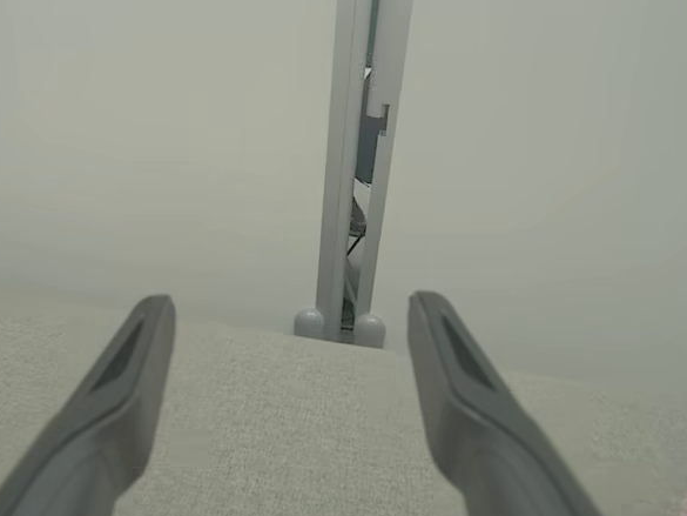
When the surface at (135, 47) and the surface at (200, 267) are compared by camera distance, the farther is the surface at (200, 267).
In camera coordinates, the surface at (599, 116) has a depth of 24.1 inches.
Of the pair the surface at (48, 341) and the surface at (640, 163), the one farther out is the surface at (640, 163).
The camera sees the surface at (552, 300) at a depth of 27.4 inches.
The z-distance from the camera to the surface at (537, 246) is 26.5 inches.
